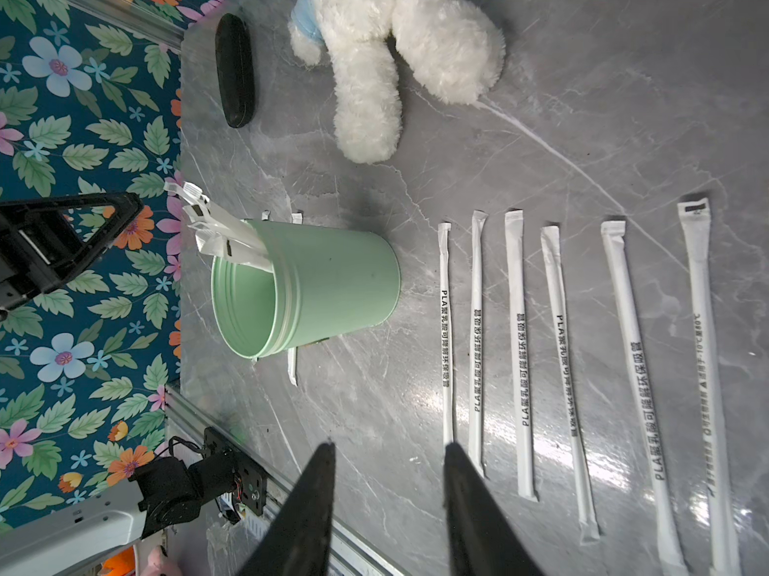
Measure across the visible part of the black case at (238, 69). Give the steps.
Actual size ≈ 6.1 cm
Edge pixels: (217, 72), (254, 68)
Size in the image = √((254 - 217)² + (72 - 68)²) = 37 px
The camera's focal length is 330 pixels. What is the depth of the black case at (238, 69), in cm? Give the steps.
Distance = focal length × actual size / size in the image = 330 × 6.1 / 37 = 54.4 cm
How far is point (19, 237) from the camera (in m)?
0.242
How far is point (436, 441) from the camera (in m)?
0.342
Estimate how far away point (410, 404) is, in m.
0.360
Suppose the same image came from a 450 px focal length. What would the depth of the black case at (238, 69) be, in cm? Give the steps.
Distance = focal length × actual size / size in the image = 450 × 6.1 / 37 = 74.2 cm
